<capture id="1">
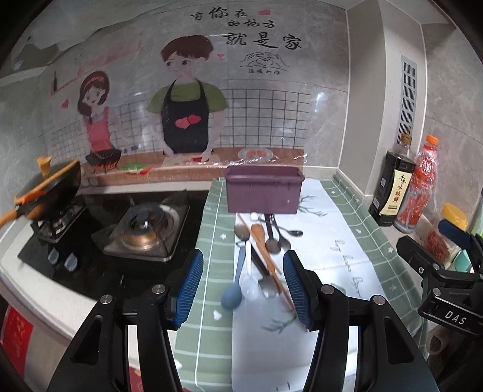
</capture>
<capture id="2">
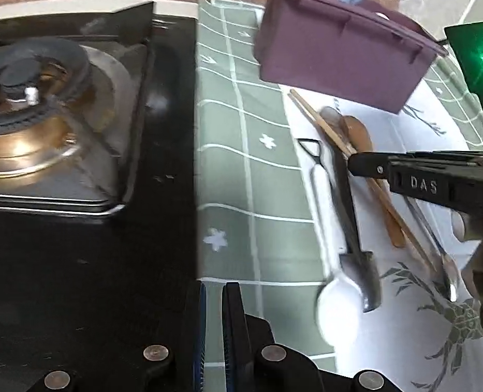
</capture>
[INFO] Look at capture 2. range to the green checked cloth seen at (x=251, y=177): 226 millimetres
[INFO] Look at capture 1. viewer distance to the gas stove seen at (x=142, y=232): 369 millimetres
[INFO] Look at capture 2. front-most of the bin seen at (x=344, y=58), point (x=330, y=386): point (x=330, y=386)
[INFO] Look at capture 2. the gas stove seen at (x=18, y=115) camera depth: 166 millimetres
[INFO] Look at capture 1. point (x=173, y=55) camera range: 410 millimetres
